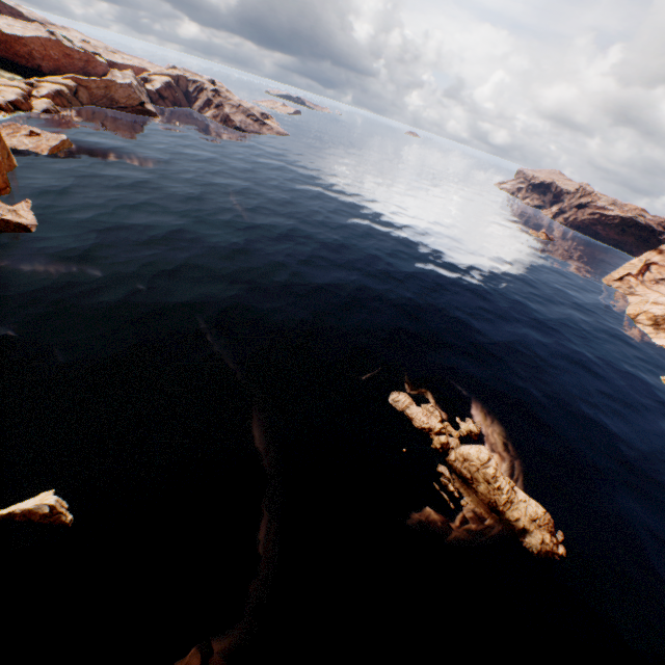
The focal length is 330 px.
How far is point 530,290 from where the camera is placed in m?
69.1

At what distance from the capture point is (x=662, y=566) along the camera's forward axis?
26.8 metres

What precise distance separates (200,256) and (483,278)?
2098 inches

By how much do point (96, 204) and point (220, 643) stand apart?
183ft

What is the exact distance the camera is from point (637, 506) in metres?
31.1

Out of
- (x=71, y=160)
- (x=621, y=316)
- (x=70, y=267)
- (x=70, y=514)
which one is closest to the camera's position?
(x=70, y=514)

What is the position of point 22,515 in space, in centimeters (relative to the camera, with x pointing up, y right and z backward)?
(-1025, -1733, -1858)

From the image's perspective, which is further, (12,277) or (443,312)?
(443,312)

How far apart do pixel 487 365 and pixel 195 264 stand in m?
40.3

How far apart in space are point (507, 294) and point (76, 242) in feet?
227

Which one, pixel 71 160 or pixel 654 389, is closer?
pixel 654 389

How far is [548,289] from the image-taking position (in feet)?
238

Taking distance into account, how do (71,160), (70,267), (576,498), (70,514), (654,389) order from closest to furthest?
(70,514) < (576,498) < (70,267) < (654,389) < (71,160)

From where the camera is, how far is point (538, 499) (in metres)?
28.8

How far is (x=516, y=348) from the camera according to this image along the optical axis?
159 feet

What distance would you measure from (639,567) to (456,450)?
1579 centimetres

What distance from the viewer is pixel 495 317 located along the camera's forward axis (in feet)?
180

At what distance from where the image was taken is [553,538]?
25.6 m

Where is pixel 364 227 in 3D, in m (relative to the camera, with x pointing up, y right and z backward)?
(23.10, 6.94, -72.81)

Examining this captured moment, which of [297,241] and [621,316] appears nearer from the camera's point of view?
[297,241]

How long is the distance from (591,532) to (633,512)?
21.6 feet

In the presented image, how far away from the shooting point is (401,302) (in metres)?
50.1

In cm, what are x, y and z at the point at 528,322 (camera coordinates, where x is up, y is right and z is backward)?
(168, 3330, -5653)
